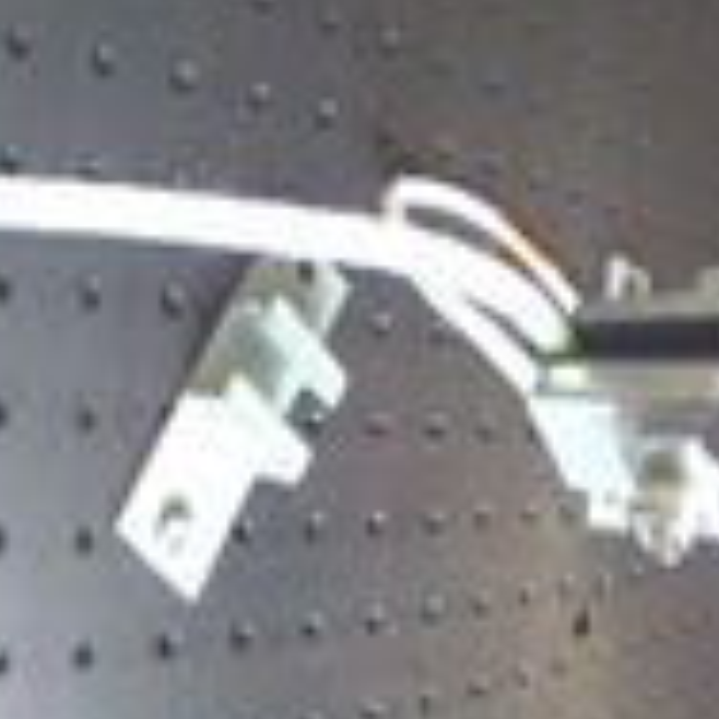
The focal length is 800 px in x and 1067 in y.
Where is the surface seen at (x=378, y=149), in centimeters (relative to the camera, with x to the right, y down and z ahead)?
(0.6, -5.3, 26.6)

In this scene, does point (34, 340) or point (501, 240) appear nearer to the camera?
point (34, 340)

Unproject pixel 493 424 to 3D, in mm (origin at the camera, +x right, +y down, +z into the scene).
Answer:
(50, 18, 296)

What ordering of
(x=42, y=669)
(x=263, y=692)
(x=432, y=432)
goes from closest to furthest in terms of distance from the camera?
(x=42, y=669) → (x=263, y=692) → (x=432, y=432)

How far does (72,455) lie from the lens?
20.6 centimetres

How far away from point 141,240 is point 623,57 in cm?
23.7

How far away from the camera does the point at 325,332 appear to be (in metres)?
0.253

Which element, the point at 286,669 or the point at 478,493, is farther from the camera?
the point at 478,493

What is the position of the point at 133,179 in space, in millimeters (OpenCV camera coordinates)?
(-63, -38, 217)

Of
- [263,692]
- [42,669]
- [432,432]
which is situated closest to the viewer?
[42,669]

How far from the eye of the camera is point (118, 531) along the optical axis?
0.213 meters

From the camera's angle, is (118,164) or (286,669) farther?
(286,669)

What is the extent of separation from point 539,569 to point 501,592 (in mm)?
22

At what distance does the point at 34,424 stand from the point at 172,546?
0.149 feet

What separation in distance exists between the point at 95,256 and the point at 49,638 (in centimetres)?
7.8

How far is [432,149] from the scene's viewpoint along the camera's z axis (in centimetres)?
28.0

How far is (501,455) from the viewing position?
297 millimetres

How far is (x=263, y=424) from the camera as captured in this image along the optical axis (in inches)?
8.23

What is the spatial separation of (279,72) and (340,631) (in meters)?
0.135

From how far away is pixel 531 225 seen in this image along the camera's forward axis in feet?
1.012

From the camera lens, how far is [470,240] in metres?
0.289

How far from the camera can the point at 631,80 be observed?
35.0 cm

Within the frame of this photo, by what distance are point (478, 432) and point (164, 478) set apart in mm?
121
